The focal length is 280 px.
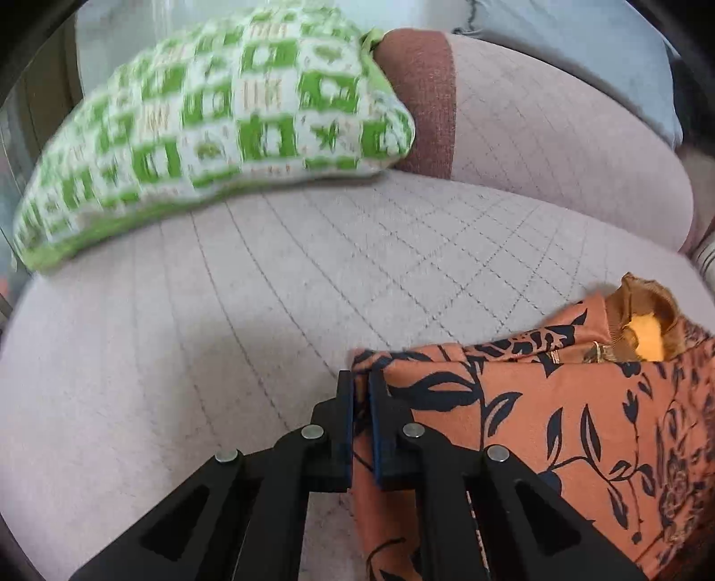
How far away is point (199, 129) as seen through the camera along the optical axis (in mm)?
181

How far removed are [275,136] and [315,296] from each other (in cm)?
15.6

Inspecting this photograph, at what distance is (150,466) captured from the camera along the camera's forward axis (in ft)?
0.32

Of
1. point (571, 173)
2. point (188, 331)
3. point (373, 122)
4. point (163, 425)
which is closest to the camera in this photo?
point (163, 425)

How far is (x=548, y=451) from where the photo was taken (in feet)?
0.30

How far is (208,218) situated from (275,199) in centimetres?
6.9

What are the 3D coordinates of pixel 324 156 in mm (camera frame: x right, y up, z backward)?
(-29, 141, -232)

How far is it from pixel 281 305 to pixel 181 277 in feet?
0.30

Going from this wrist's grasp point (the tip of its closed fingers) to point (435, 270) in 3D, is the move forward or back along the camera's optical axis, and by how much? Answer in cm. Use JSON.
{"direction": "forward", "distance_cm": 5.9}

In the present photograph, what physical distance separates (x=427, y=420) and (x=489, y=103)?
0.39 metres

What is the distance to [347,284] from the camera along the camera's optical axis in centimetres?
17.7

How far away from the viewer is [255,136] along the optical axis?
20.0 cm

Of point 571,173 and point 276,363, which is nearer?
point 276,363

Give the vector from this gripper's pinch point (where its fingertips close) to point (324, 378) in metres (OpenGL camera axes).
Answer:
(-0.015, -0.001, -0.003)

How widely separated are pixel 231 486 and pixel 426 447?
5.4 centimetres

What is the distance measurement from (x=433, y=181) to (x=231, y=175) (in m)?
0.23

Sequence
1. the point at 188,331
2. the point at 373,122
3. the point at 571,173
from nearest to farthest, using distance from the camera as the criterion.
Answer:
the point at 188,331 → the point at 373,122 → the point at 571,173

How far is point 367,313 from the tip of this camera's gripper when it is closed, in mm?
44

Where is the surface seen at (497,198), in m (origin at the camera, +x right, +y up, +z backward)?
(0.172, 0.131, -0.285)

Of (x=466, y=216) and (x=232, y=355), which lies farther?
(x=466, y=216)

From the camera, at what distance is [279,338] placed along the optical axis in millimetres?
149

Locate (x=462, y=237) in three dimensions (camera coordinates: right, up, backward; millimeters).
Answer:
(92, 60, -221)

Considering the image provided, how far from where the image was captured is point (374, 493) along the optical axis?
0.298 feet

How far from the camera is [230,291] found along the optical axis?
17.1 centimetres

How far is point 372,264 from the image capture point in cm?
19.1

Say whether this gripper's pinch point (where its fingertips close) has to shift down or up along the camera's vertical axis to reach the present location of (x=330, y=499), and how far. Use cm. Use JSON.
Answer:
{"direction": "down", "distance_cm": 4.6}
